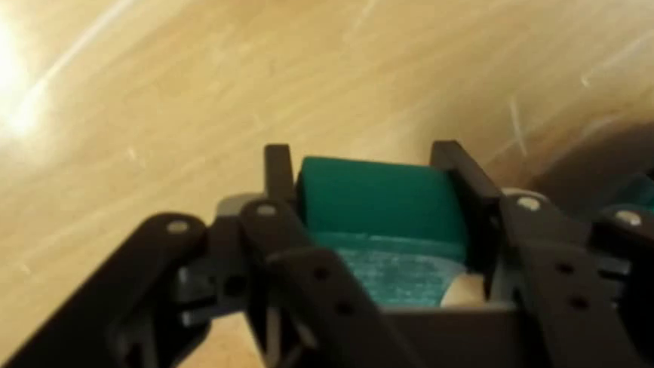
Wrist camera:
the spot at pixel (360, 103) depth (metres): 0.23
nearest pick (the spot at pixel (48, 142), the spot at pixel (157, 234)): spot at pixel (157, 234)
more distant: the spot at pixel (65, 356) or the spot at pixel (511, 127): spot at pixel (511, 127)
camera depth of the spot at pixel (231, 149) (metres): 0.24
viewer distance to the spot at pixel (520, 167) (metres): 0.25
